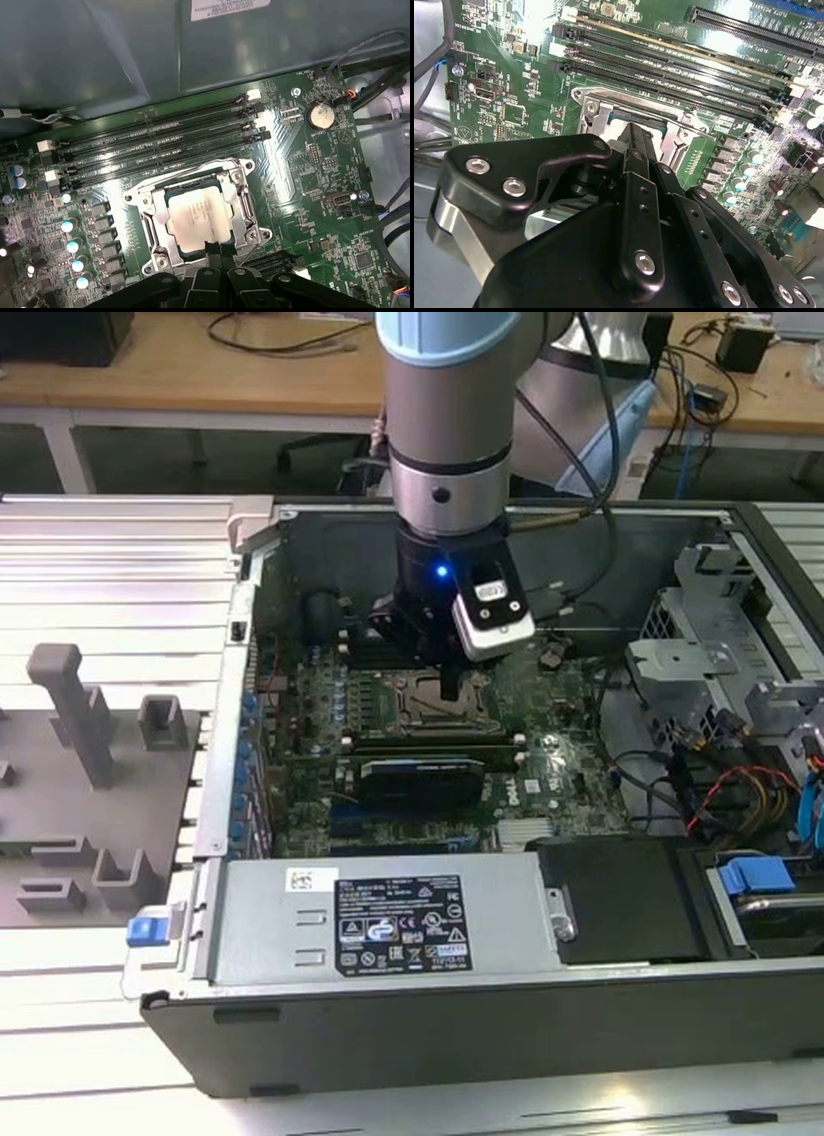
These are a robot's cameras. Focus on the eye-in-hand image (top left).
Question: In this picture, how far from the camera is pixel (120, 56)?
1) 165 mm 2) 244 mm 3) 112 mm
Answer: 3

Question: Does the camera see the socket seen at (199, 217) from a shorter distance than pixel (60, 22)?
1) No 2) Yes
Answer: 1

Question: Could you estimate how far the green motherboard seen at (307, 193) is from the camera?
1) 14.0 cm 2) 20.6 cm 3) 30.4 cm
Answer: 2

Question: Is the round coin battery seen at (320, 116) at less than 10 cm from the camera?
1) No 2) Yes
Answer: 1

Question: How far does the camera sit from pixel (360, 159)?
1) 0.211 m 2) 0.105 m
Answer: 1

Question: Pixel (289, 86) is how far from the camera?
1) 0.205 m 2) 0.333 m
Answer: 1

